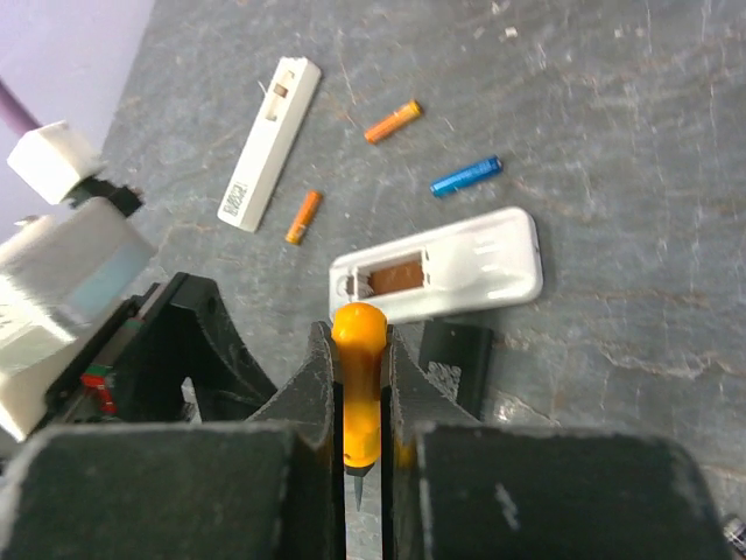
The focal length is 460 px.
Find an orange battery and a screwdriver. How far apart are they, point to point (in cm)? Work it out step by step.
Orange battery: at (410, 110), depth ≈ 30.0 cm
Screwdriver: at (358, 331), depth ≈ 12.3 cm
Difference in the image plane ≈ 13.0 cm
Depth difference = 30.0 - 12.3 = 17.7 cm
Distance = sqrt(difference in the image plane^2 + depth difference^2) = sqrt(13.0^2 + 17.7^2) = 22.0 cm
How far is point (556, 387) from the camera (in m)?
0.217
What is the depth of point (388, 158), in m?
0.314
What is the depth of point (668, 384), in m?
0.190
